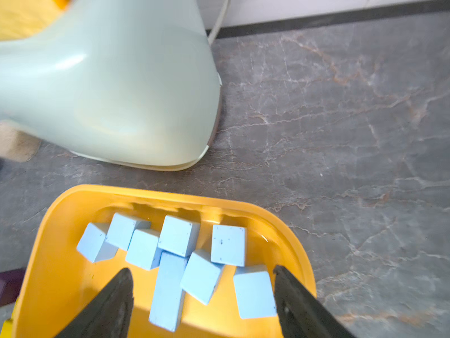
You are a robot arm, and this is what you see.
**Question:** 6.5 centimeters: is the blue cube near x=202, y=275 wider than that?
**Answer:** no

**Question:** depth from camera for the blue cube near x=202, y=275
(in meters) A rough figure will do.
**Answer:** I'd say 0.17 meters.

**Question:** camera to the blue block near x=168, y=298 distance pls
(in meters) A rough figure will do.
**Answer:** The camera is 0.18 meters from the blue block near x=168, y=298.

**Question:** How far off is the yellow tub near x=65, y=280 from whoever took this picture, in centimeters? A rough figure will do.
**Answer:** Its depth is about 21 centimeters.

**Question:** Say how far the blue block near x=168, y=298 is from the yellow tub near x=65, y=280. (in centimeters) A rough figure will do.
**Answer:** Best guess: 12 centimeters.

